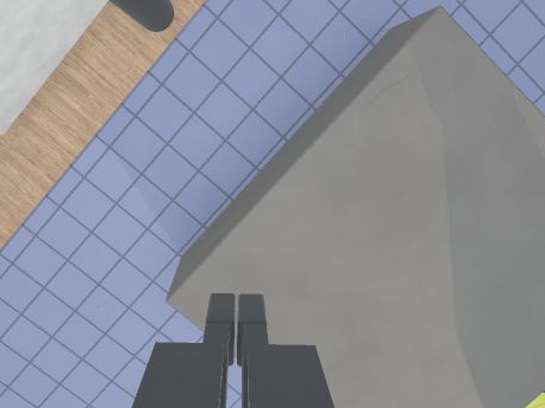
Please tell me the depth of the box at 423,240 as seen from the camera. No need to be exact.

219 millimetres

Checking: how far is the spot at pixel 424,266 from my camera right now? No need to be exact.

221 millimetres

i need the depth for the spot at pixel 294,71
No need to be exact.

261 millimetres

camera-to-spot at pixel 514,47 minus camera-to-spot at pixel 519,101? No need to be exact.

60 millimetres

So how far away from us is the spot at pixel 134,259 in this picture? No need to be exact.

279 millimetres

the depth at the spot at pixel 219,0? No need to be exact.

250 millimetres

